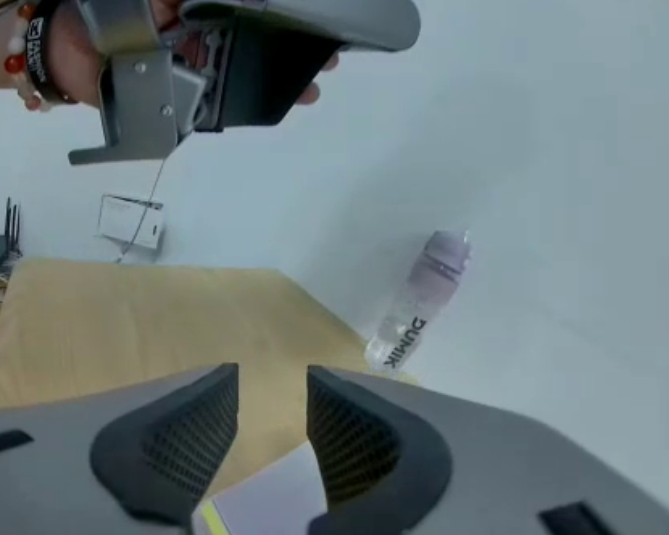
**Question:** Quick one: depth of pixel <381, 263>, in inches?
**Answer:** 21.2in.

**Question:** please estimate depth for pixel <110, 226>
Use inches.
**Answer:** 28.3in.

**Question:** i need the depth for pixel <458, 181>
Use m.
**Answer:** 0.454m.

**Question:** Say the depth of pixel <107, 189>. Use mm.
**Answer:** 660mm.

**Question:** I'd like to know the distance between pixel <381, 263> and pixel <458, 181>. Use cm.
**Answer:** 22.8cm.

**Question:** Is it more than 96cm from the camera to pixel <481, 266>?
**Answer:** Nope.

